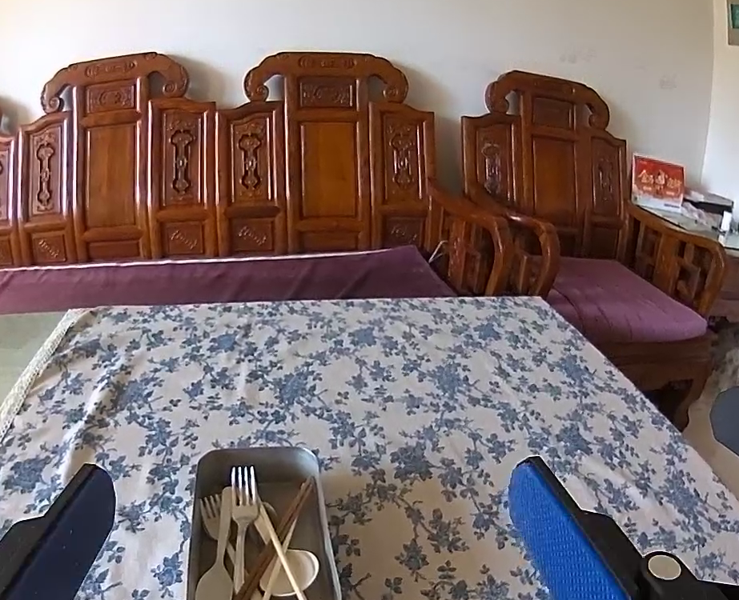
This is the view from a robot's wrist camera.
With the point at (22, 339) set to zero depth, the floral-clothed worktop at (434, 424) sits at -104 millimeters.
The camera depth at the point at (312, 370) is 728 millimeters.
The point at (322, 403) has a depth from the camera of 654 millimeters.
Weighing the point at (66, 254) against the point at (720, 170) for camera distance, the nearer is the point at (66, 254).
